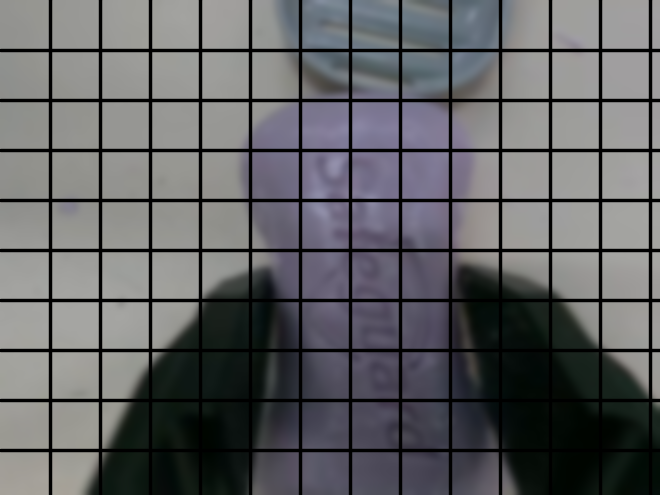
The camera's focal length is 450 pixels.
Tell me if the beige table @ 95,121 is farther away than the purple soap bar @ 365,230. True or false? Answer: True
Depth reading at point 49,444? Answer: Approximately 3.9 inches
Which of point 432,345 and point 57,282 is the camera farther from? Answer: Point 57,282
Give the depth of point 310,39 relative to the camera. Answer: Approximately 4.2 inches
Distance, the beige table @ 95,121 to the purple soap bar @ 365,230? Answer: Approximately 3.0 inches
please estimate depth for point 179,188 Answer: Approximately 4.2 inches
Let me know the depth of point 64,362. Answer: Approximately 4.0 inches
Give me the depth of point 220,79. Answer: Approximately 4.4 inches
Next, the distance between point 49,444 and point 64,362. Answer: Approximately 0.7 inches
